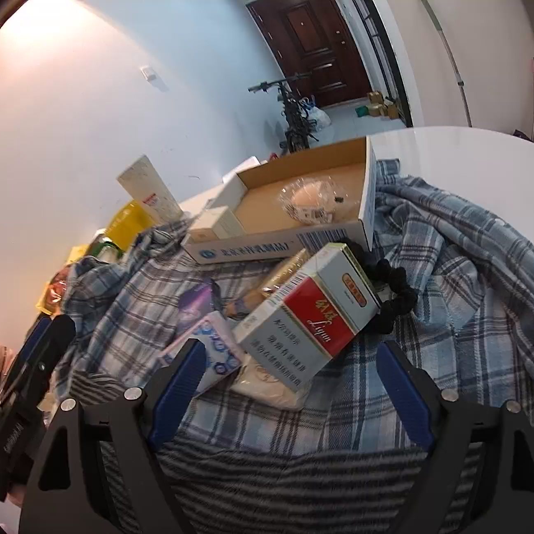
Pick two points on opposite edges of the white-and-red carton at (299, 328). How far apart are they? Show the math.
Physical size ≈ 8.7 cm
Endpoints: (261, 364), (362, 271)
Apparent size = √((362 − 261)² + (364 − 271)²) = 137 px
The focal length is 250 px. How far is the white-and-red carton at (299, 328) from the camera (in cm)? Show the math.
Distance = focal length × physical size ÷ apparent size = 250 × 8.7 ÷ 137 = 15.9 cm
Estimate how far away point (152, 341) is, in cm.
27.7
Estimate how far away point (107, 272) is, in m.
0.36
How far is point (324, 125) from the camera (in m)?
2.62
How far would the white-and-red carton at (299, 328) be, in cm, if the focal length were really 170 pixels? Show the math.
Distance = focal length × physical size ÷ apparent size = 170 × 8.7 ÷ 137 = 10.8 cm
